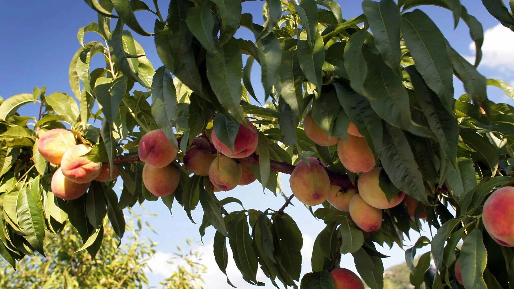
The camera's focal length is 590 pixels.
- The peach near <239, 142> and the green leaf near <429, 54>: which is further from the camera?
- The peach is the more distant one.
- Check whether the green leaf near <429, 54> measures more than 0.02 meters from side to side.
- yes
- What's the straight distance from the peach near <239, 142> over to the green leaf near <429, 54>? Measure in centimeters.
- 31.6 centimeters or so.
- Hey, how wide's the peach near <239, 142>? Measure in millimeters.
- About 66 millimeters across.
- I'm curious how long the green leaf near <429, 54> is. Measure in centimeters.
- I'd say 12.7 centimeters.
